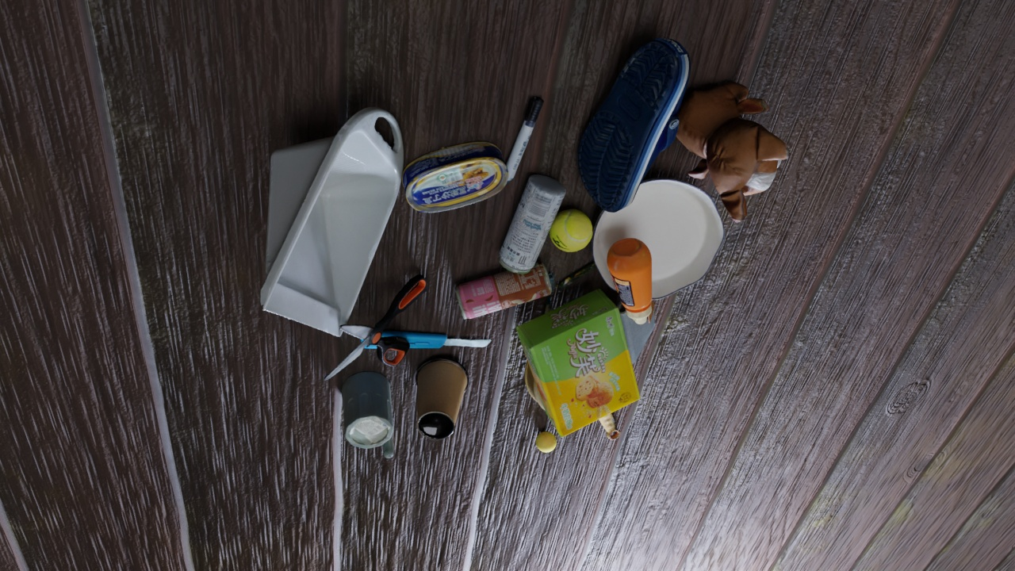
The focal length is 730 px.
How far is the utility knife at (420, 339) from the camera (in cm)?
121.5
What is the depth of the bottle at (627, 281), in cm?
111.9
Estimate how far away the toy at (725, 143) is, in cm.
99.4
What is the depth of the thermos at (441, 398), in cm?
122.2
